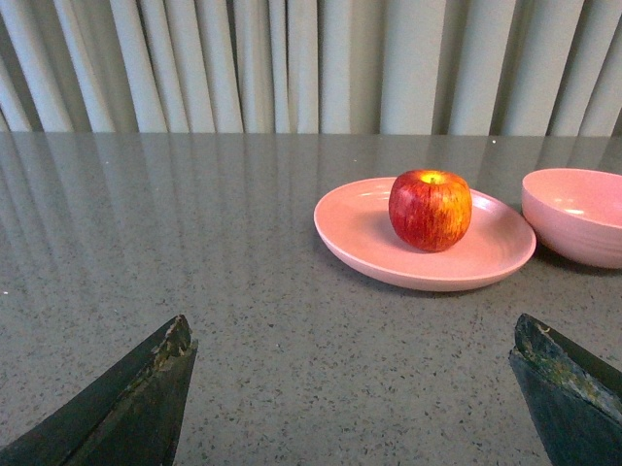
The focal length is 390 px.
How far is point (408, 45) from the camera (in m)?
0.64
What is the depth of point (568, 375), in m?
0.08
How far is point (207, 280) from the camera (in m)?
0.32
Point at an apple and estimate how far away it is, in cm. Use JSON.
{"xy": [431, 203], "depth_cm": 31.0}
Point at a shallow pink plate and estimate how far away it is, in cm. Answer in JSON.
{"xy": [351, 216], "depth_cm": 39.7}
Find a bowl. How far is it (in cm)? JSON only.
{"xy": [569, 194], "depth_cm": 39.0}
